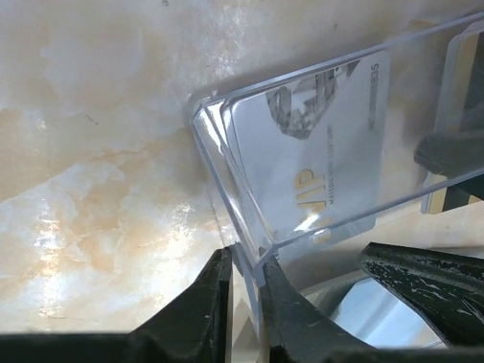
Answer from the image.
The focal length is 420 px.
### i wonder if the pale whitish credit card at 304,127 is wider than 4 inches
No.

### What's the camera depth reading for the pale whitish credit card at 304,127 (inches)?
5.7 inches or so.

